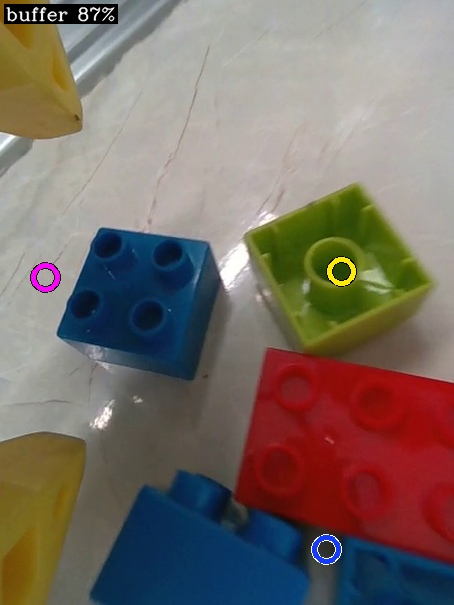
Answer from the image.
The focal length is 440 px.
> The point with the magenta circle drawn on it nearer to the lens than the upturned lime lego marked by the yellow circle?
nope
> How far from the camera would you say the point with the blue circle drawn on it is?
10cm
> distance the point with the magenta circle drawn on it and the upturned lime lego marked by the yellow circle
9cm
